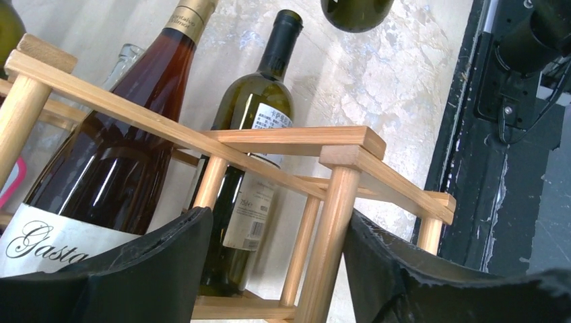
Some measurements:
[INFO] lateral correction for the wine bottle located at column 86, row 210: Left.
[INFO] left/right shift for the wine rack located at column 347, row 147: Right: 32 mm.
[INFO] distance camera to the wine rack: 123 mm.
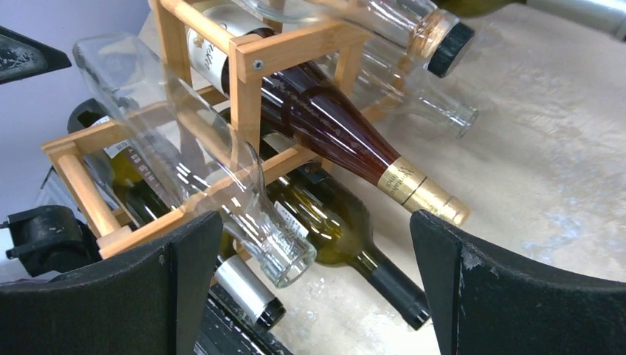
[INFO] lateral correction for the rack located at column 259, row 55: Left.
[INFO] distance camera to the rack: 186 mm.
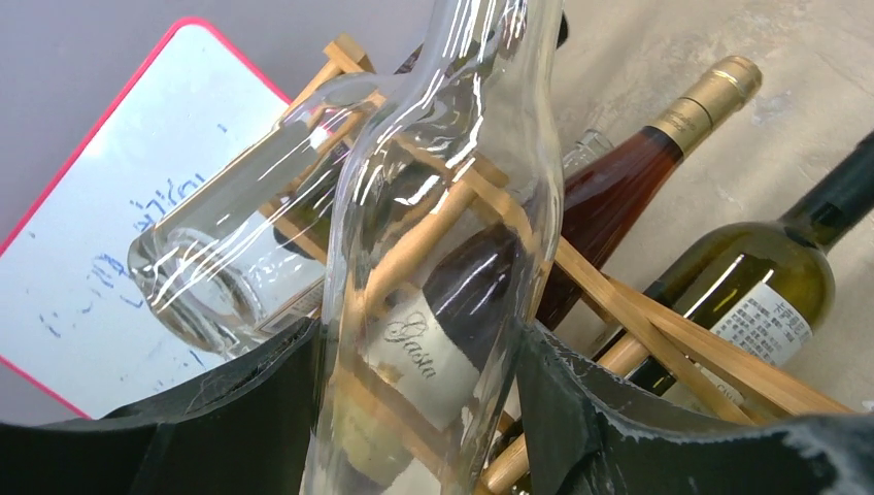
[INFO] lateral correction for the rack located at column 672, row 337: Right.
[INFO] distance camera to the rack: 171 mm.
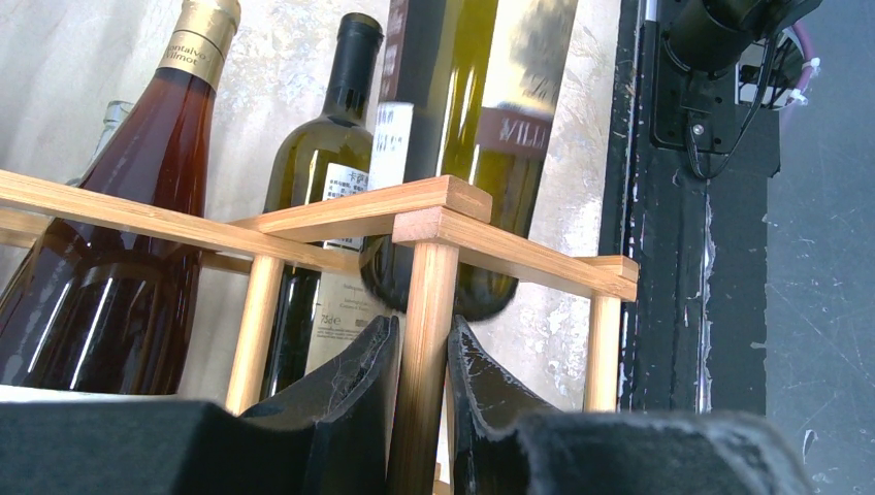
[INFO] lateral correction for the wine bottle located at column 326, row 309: Left.
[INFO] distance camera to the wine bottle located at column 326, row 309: 228 mm.
